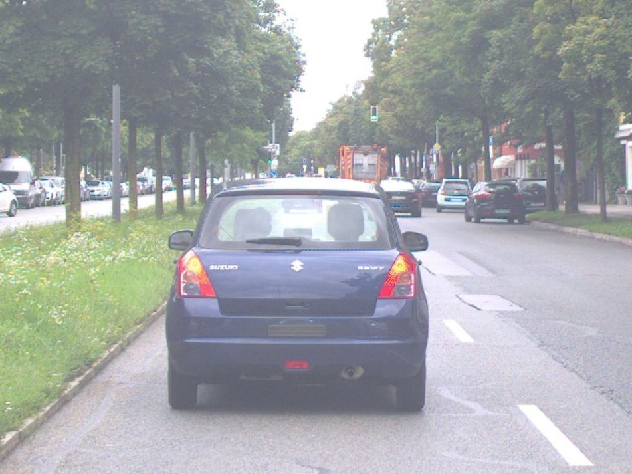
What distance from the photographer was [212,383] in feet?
45.3

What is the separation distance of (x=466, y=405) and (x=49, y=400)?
3.22m

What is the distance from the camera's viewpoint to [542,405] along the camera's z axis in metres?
15.3

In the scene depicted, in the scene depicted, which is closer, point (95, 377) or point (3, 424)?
point (3, 424)

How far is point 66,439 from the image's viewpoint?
13.0 m

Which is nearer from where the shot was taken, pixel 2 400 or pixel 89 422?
pixel 2 400

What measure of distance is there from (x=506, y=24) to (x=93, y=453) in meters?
61.1

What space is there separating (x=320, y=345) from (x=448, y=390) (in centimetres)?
278

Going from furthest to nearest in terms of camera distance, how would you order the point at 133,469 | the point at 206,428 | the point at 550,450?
the point at 206,428 → the point at 550,450 → the point at 133,469

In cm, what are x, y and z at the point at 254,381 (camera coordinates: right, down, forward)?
(-37, 86, 1370)

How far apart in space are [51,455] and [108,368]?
431cm

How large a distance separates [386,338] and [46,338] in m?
3.59

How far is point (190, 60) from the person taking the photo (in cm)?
4297

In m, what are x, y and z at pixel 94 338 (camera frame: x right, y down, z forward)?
(-1.63, 0.74, 16.77)

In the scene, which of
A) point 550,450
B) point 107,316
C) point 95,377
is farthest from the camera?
point 107,316

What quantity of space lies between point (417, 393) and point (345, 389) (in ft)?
2.24

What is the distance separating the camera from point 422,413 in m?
14.1

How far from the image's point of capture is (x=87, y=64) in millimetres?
38152

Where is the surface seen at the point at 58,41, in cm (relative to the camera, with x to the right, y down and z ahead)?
(-439, -330, 3878)

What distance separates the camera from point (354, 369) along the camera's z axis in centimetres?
1378

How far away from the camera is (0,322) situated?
16.9 m

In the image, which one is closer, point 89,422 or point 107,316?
point 89,422

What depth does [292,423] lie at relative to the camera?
14040 millimetres
